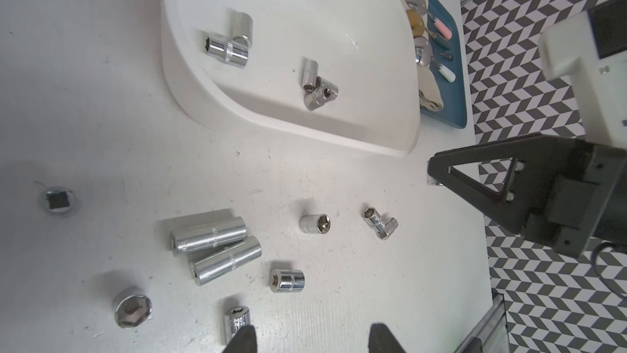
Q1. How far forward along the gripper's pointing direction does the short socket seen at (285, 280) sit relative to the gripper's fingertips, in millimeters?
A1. 88 mm.

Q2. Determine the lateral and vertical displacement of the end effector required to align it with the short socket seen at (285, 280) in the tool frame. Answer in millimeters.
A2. 7 mm left / 73 mm down.

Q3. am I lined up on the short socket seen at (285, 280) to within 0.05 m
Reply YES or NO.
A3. NO.

